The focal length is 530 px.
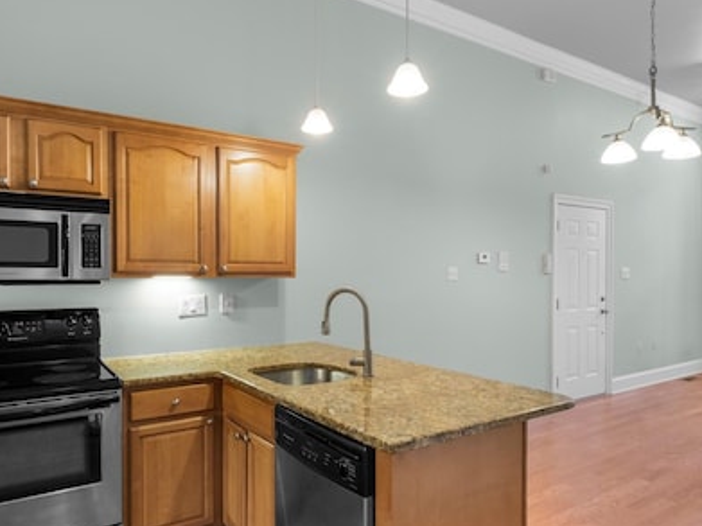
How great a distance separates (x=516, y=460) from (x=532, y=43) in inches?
164

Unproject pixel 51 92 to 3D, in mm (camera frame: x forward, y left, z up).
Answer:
(2676, 1555, 883)

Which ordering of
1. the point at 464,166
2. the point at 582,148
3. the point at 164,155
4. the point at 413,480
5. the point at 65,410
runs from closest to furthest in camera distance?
1. the point at 413,480
2. the point at 65,410
3. the point at 164,155
4. the point at 464,166
5. the point at 582,148

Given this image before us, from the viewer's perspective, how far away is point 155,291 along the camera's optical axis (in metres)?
2.96

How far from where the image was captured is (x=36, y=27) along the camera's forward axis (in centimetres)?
264

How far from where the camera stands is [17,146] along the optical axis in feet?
7.48

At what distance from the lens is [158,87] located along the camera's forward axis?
3008 mm

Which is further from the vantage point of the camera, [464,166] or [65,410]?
[464,166]

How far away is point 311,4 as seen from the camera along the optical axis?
3.58 m

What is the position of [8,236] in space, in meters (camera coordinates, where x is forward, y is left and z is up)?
(2.23, 1.48, 0.12)

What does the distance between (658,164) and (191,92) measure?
5.57m

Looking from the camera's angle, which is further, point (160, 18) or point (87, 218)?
point (160, 18)

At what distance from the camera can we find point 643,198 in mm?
6210

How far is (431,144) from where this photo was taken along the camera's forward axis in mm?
4236

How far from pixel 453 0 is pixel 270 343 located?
9.74ft

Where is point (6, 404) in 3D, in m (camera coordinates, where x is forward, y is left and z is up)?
(2.01, 1.34, -0.55)

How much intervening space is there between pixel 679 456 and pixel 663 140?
8.00 feet

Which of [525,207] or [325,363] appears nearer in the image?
[325,363]

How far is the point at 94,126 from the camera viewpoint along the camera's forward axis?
8.06ft

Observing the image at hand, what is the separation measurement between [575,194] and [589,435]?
7.56 feet

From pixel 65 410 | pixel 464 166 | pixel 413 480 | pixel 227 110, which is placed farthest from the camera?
pixel 464 166

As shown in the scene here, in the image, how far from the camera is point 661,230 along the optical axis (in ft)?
21.2

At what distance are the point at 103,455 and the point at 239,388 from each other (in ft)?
2.07
